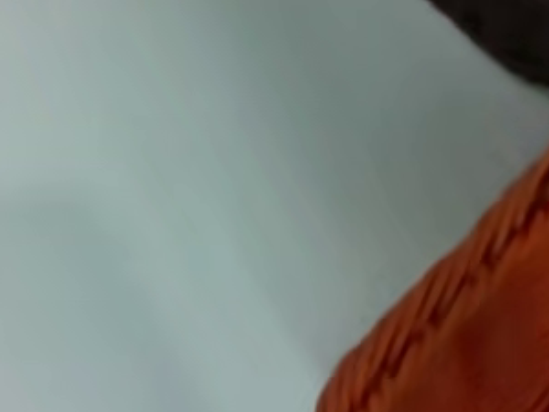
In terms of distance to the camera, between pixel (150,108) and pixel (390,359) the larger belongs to pixel (150,108).
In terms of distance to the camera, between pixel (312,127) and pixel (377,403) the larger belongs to pixel (312,127).
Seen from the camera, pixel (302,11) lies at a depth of 15.6 inches.
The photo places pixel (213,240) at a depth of 14.3 inches.
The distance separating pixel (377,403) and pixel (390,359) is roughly 0.4 inches.
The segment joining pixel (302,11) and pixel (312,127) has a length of 1.8 inches.
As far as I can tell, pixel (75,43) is 15.7 inches from the camera.
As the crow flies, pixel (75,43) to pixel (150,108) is 1.6 inches.
